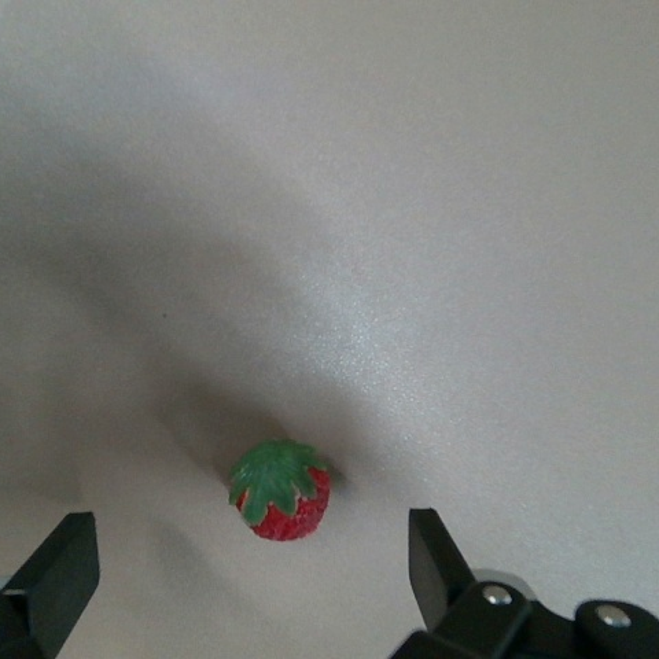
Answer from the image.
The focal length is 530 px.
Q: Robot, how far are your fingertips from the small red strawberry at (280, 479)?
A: 1.7 centimeters
